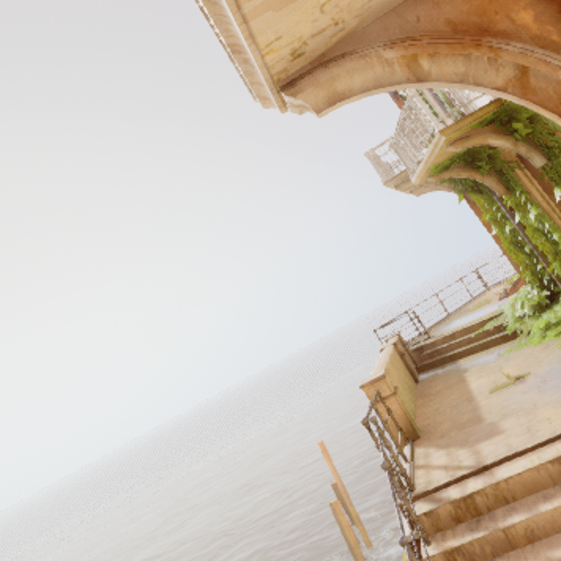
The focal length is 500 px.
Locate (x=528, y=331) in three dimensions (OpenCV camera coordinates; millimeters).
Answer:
(5941, 1082, 13519)

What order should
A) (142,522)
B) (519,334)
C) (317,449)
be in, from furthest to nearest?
(142,522) > (317,449) > (519,334)

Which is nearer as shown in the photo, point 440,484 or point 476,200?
point 440,484

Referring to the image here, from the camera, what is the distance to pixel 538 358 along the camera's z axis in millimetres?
10840

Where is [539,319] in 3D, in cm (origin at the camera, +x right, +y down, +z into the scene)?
(606, 76, 1317)

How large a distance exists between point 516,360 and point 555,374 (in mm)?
2364

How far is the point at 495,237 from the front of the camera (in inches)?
587

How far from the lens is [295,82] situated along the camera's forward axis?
6.69 ft

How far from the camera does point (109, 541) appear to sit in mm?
72664

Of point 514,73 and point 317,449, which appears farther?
point 317,449

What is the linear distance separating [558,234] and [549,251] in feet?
2.46

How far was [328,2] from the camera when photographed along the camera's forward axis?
1.72 meters

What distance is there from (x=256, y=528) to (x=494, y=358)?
3611cm

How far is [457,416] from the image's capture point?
386 inches

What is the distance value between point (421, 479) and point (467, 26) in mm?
6971

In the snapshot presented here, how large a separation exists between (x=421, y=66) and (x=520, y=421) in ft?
23.4

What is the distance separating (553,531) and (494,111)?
281 inches

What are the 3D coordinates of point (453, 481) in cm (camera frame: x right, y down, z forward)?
(212, 246, 721)

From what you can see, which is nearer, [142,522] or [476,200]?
[476,200]

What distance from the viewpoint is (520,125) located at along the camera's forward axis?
9.92 metres

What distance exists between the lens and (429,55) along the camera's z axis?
198 centimetres

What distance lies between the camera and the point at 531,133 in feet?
33.1

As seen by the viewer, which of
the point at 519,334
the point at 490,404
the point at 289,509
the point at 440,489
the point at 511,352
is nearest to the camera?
the point at 440,489
